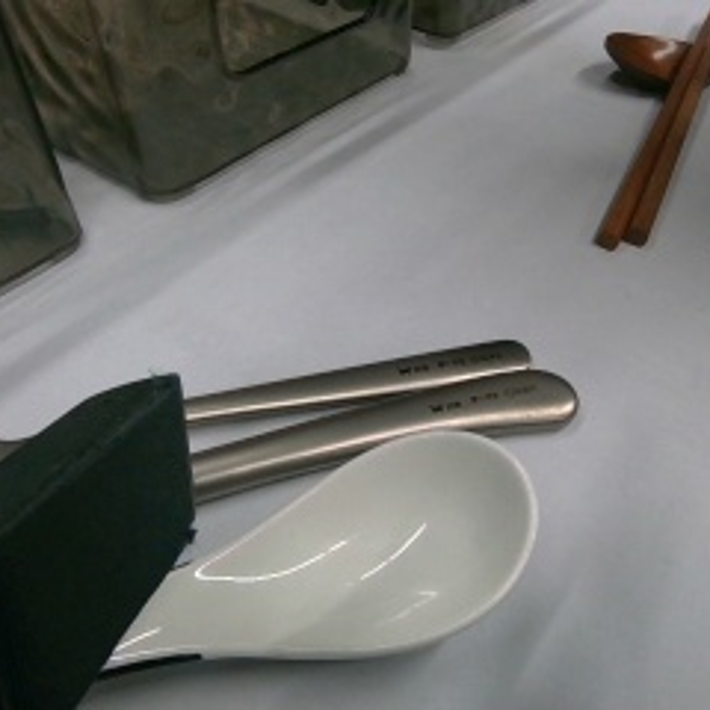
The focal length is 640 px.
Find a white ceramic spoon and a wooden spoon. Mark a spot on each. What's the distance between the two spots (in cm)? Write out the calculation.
White ceramic spoon: at (386, 560), depth ~ 13.0 cm
Wooden spoon: at (646, 54), depth ~ 30.0 cm
Offset in the image plane ~ 21.2 cm
Depth offset = 30.0 - 13.0 = 17.0 cm
Straight-line distance = sqrt(offset in the image plane**2 + depth offset**2) = sqrt(21.2**2 + 17.0**2) = 27.2 cm
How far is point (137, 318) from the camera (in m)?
0.18
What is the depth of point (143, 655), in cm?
11.3
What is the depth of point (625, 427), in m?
0.17
